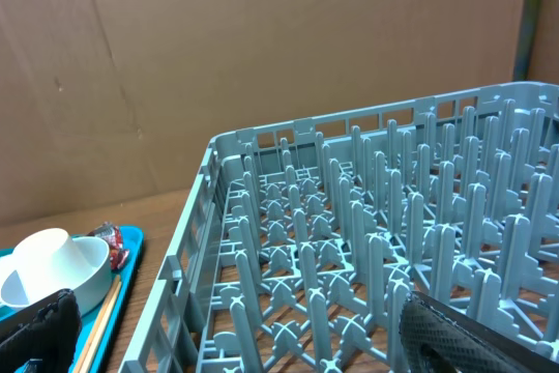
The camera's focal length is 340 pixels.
Checking alignment with the teal plastic tray located at <131, 233>: does the arm go left or right? Left
The white cup located at <53, 267> is on the left or the right of the end effector? Left
Please tell me the depth of the teal plastic tray located at <131, 233> as seen from the camera. 19.6 in
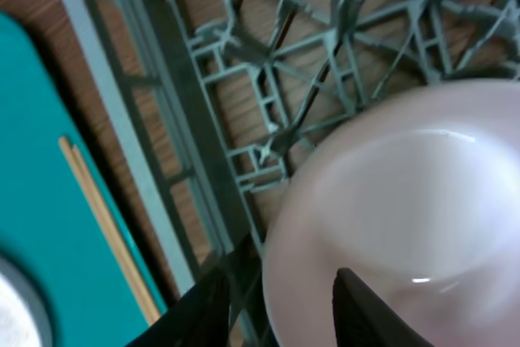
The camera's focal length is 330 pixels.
Checking alignment with the wooden chopstick located at <72, 152>: does the arm go left or right? Left
Please tell me the depth of the wooden chopstick located at <72, 152> as seen from the camera. 10.2 in
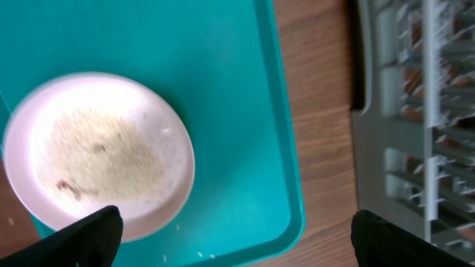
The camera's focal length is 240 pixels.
Checking alignment with the grey dish rack located at <413, 119>: does the arm go left or right? Right
Please tell me the depth of the grey dish rack located at <413, 119> as seen from the camera. 9.0 in
